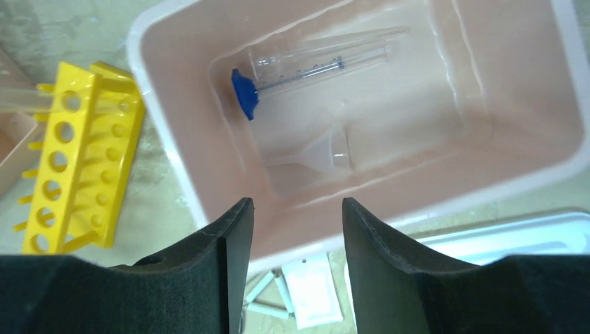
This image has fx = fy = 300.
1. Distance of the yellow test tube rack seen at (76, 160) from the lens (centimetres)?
30 cm.
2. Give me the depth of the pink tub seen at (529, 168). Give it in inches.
8 in.
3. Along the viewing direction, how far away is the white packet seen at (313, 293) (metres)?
0.39 m.
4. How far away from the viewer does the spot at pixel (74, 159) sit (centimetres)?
30 cm.
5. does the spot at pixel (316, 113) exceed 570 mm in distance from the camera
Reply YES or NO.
NO.
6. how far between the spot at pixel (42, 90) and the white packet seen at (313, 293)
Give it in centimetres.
36 cm.
